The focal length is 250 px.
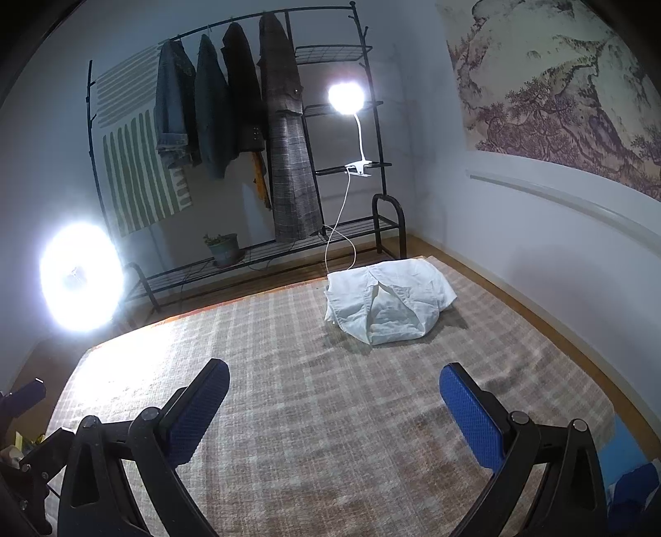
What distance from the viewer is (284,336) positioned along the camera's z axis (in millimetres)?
513

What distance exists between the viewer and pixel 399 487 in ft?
0.736

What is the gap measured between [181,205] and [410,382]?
1249 millimetres

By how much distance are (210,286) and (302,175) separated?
99.7 cm

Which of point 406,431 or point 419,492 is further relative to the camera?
point 406,431

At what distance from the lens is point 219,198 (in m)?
1.488

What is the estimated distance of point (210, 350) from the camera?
1.616ft

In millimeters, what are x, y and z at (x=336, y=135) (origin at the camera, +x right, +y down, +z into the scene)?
(42, -995, 1461)

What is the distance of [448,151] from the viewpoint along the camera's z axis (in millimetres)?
1206

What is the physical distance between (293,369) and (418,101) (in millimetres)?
1694

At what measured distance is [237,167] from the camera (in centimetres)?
144.5

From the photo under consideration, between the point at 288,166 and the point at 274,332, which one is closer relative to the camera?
the point at 274,332

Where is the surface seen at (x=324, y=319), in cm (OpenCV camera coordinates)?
(-1.3, 6.9, 54.3)

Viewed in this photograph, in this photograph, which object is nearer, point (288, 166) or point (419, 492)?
point (419, 492)

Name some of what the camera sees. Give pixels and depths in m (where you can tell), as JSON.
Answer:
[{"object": "black garment rack", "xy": [309, 142]}, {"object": "long coat", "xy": [289, 165], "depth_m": 0.896}]

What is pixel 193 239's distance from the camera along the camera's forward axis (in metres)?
1.534

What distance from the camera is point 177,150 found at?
76.3 centimetres

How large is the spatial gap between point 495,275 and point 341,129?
1.299 m
